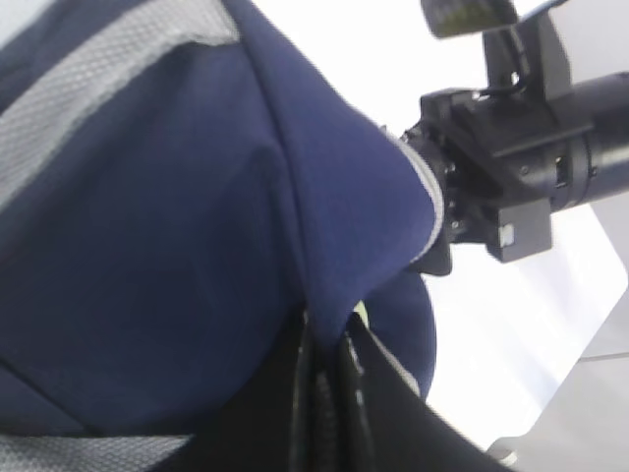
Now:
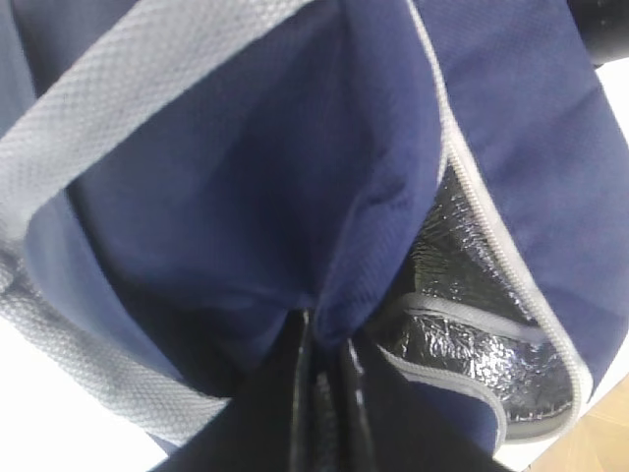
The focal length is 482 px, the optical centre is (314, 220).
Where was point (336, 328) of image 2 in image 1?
on the gripper
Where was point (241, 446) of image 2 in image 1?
on the gripper
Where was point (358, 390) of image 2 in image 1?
on the gripper
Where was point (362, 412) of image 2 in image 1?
on the gripper
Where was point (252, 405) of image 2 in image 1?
on the gripper
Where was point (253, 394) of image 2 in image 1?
on the gripper
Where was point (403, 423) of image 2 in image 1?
on the gripper
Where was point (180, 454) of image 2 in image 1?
on the gripper
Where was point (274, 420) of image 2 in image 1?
on the gripper
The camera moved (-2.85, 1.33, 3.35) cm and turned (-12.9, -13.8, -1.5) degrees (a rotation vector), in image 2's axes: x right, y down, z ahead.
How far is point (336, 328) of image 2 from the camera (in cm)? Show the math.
In image 1: it moves with the camera, so can't triangulate
Estimated depth ≈ 10.2 cm
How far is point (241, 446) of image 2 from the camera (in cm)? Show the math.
In image 1: it moves with the camera, so can't triangulate
Estimated depth ≈ 6.6 cm
